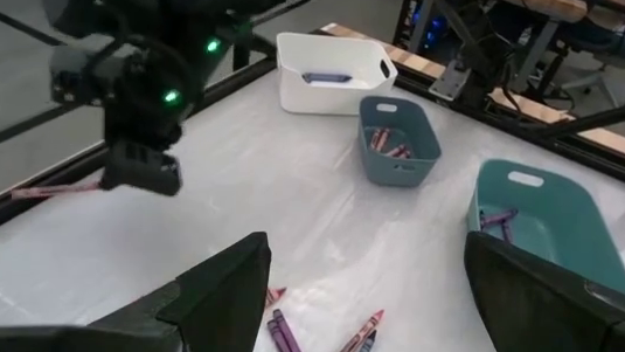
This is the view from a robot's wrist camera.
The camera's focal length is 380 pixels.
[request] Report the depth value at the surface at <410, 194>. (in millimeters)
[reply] 549mm
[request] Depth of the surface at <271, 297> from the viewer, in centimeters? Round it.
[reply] 39cm
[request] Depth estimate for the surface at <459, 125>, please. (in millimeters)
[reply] 722mm
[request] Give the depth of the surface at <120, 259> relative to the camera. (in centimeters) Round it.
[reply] 40cm
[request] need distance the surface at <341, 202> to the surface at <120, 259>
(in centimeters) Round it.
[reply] 27cm
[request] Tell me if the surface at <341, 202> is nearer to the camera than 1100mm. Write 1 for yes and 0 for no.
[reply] 1
